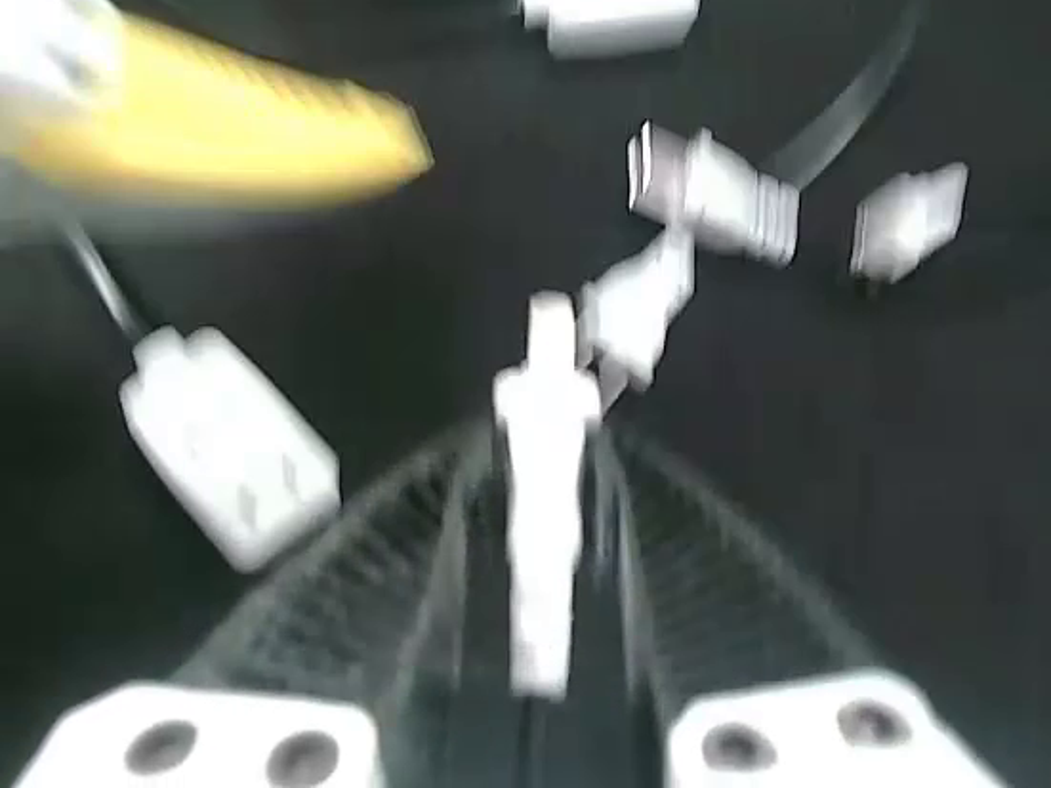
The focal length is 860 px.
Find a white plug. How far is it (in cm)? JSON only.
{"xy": [218, 434], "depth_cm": 21.6}
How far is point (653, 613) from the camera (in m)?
0.090
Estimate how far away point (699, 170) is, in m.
0.260
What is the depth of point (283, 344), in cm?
23.5
